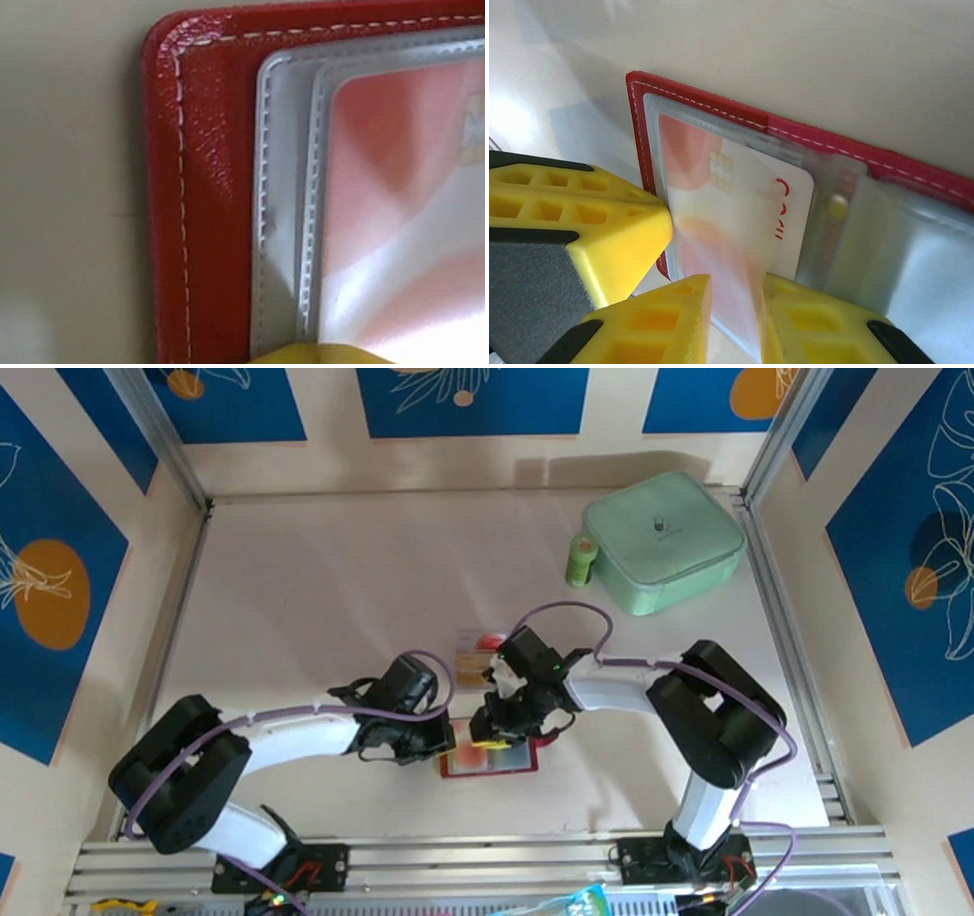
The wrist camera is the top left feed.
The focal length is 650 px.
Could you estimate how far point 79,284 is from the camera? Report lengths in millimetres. 81 millimetres.
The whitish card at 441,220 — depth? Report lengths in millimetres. 96 millimetres.
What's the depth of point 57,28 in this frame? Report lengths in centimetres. 6.8 centimetres.
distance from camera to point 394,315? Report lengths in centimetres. 9.9 centimetres.
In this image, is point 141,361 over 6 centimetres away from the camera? Yes.
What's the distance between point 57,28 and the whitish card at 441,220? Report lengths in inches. 2.4 inches.
